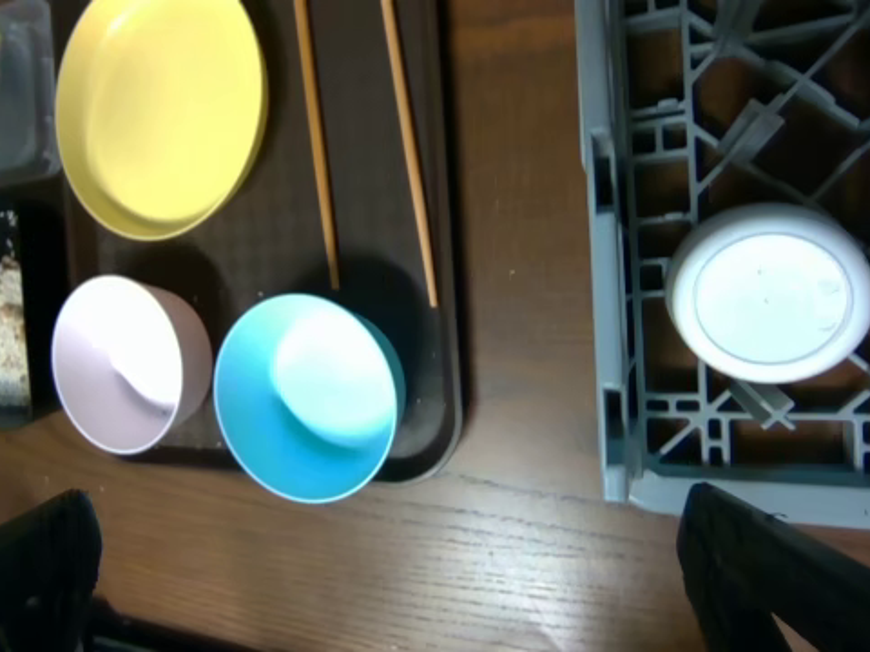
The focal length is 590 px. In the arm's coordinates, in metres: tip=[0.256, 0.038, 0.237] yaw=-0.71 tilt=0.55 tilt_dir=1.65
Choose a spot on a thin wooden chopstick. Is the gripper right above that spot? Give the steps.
Thin wooden chopstick: pixel (405, 115)
Spot straight below the gripper: (557, 366)
Offset right in the image ≈ -0.088 m
Offset up in the image ≈ 0.142 m
Image right, in the arm's axes = (cos(yaw), sin(yaw)) = (cos(-0.71), sin(-0.71)) = (0.758, -0.652)
Image up, in the arm's axes = (-sin(yaw), cos(yaw)) = (0.652, 0.758)
Move = offset right × image right + offset up × image up = -0.088 × (0.758, -0.652) + 0.142 × (0.652, 0.758) = (0.026, 0.165) m
New position = tip + move = (0.256, 0.038) + (0.026, 0.165) = (0.282, 0.203) m
Distance to move = √(0.026² + 0.165²) = 0.167 m
Lined up (within 0.02 m)? 0.167 ≥ 0.02, so no
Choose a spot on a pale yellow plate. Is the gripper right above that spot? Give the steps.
Pale yellow plate: pixel (162, 71)
Spot straight below the gripper: (557, 366)
Offset right in the image ≈ -0.270 m
Offset up in the image ≈ 0.193 m
Image right, in the arm's axes = (cos(yaw), sin(yaw)) = (cos(-0.71), sin(-0.71)) = (0.758, -0.652)
Image up, in the arm's axes = (-sin(yaw), cos(yaw)) = (0.652, 0.758)
Move = offset right × image right + offset up × image up = -0.270 × (0.758, -0.652) + 0.193 × (0.652, 0.758) = (-0.079, 0.322) m
New position = tip + move = (0.256, 0.038) + (-0.079, 0.322) = (0.177, 0.360) m
Distance to move = √((-0.079)² + 0.322²) = 0.332 m
Lined up (within 0.02 m)? 0.332 ≥ 0.02, so no
